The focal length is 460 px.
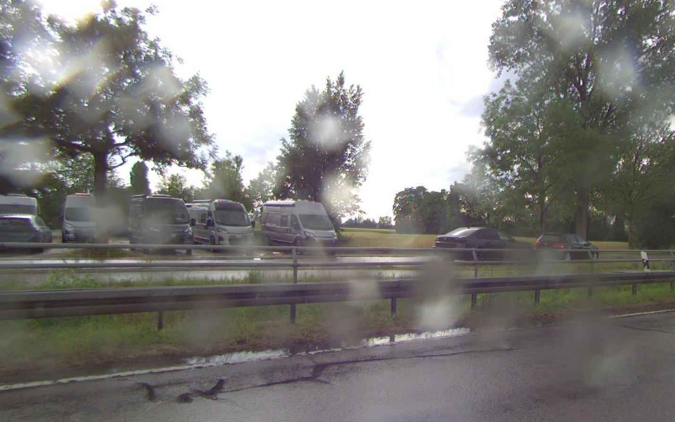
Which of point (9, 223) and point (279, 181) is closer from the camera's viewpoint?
point (9, 223)

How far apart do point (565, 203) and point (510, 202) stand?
5978mm

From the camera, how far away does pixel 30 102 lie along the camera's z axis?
16.7 metres

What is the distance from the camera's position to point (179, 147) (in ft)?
68.6

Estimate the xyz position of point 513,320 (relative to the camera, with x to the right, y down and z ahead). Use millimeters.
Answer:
(3282, 1949, 8370)

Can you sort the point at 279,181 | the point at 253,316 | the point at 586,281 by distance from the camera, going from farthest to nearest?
the point at 279,181 → the point at 586,281 → the point at 253,316

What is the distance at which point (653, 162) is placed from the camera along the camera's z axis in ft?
136

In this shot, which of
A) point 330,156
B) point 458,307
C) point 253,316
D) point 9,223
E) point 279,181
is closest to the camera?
point 253,316

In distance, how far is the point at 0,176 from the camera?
41712mm

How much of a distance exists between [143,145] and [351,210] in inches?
788

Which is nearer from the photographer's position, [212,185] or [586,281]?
[586,281]

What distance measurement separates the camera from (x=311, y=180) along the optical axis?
3632cm

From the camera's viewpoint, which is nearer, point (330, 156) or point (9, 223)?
point (9, 223)

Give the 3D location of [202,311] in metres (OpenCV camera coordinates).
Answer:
(-2.36, 1.71, 8.23)

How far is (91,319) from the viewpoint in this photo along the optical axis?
708 centimetres

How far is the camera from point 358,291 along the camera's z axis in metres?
7.67

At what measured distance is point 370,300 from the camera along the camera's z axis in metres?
9.75

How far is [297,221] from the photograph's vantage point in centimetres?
2334

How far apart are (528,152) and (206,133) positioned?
75.1 feet

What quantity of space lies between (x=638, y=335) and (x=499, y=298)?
12.4ft

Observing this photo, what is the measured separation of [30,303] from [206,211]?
18.8 metres

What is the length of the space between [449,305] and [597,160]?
34766 mm

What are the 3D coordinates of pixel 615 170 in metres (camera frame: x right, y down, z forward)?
(23.31, -3.31, 37.77)
